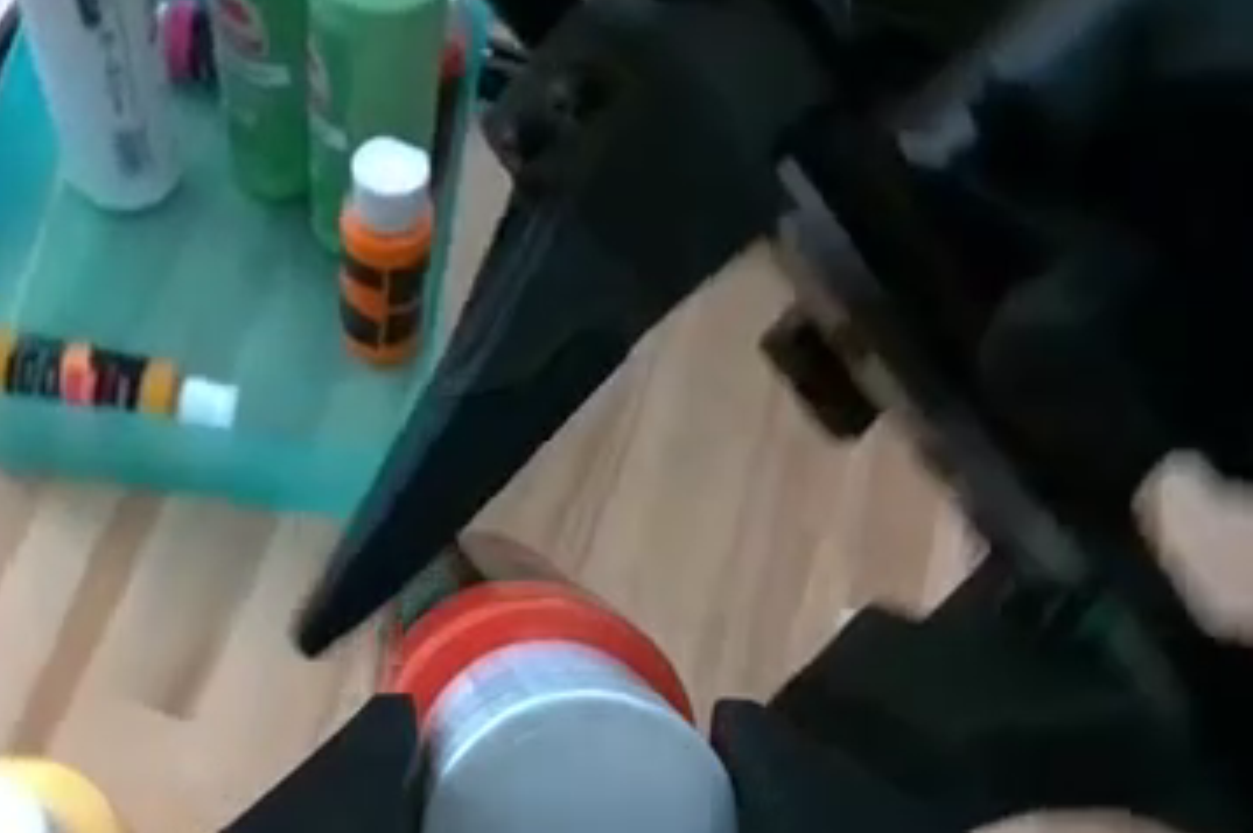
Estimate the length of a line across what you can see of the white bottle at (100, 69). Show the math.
Physical span ≈ 4.5 cm
Edge pixels: (41, 78), (158, 61)
Span in the image = √((158 − 41)² + (78 − 61)²) = 118 px
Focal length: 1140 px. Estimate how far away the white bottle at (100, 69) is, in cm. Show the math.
Depth = focal length × physical span / span in the image = 1140 × 4.5 / 118 = 43.5 cm
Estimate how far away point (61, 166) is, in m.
0.495
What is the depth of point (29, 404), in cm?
38.6
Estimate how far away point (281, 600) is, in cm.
43.3
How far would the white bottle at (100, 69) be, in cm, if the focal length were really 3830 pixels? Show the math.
Depth = focal length × physical span / span in the image = 3830 × 4.5 / 118 = 146.1 cm
